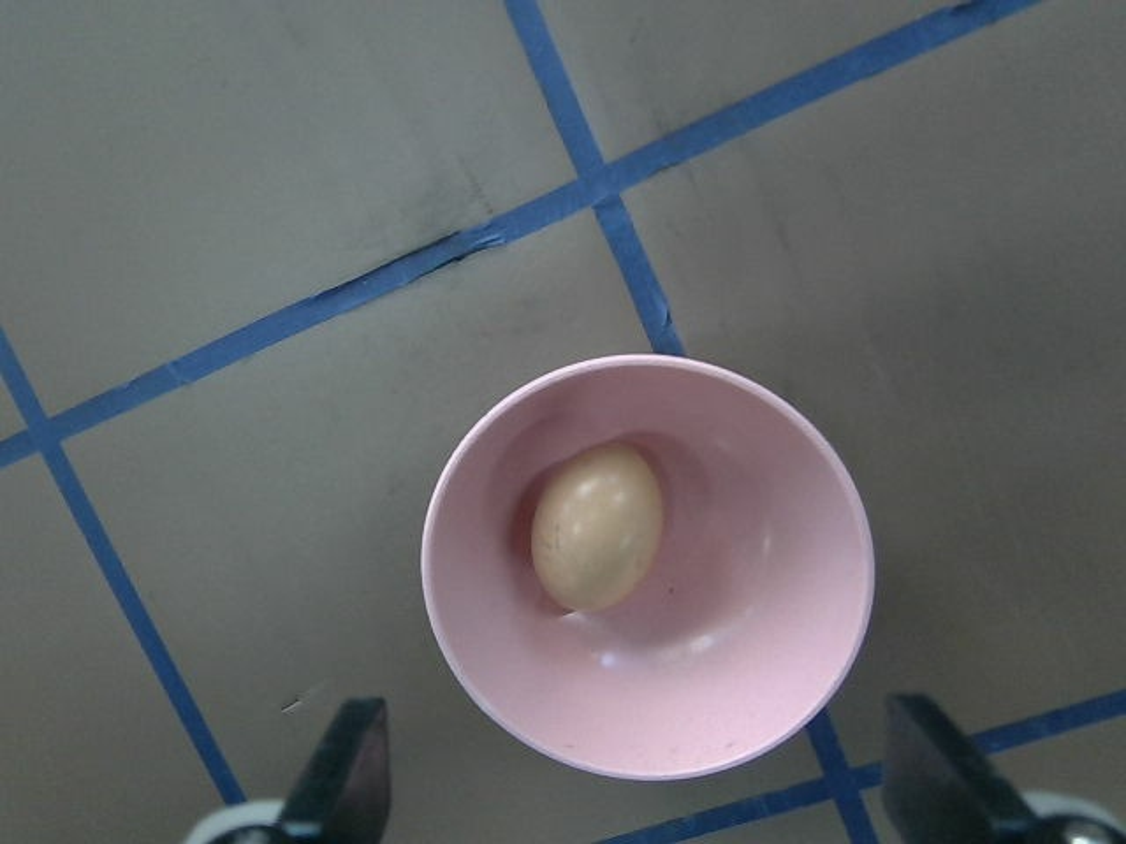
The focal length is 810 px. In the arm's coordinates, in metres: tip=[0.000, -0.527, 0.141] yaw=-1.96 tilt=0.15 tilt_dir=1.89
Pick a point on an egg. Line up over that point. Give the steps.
Egg: at (600, 524)
Where the gripper would land: (643, 534)
Gap right in the image: about -0.014 m
Gap up in the image: about 0.004 m
Image right, in the arm's axes = (cos(yaw), sin(yaw)) = (cos(-1.96), sin(-1.96)) = (-0.379, -0.925)
Image up, in the arm's axes = (-sin(yaw), cos(yaw)) = (0.925, -0.379)
Move = gap right * image right + gap up * image up = -0.014 * (-0.379, -0.925) + 0.004 * (0.925, -0.379) = (0.009, 0.011) m
Target = tip + move = (0.000, -0.527) + (0.009, 0.011) = (0.009, -0.516) m
Distance to move = sqrt(0.009^2 + 0.011^2) = 0.014 m
Lined up to begin with (within 0.02 m)? 0.014 < 0.02, so yes
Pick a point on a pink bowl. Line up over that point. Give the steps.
Pink bowl: at (775, 667)
Where the gripper would land: (643, 534)
Gap right in the image: about 0.043 m
Gap up in the image: about -0.041 m
Image right, in the arm's axes = (cos(yaw), sin(yaw)) = (cos(-1.96), sin(-1.96)) = (-0.379, -0.925)
Image up, in the arm's axes = (-sin(yaw), cos(yaw)) = (0.925, -0.379)
Move = gap right * image right + gap up * image up = 0.043 * (-0.379, -0.925) + (-0.041) * (0.925, -0.379) = (-0.054, -0.024) m
Target = tip + move = (0.000, -0.527) + (-0.054, -0.024) = (-0.054, -0.551) m
Distance to move = sqrt((-0.054)^2 + (-0.024)^2) = 0.059 m
Lined up to begin with (within 0.02 m)? 0.059 >= 0.02, so no
